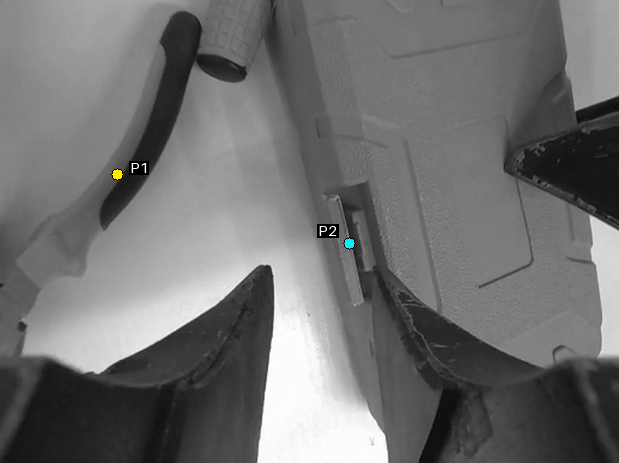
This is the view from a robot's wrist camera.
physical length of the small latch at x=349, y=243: 4 cm.
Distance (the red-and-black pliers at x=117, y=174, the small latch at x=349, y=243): 9 cm.
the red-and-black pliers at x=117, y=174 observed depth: 16 cm.
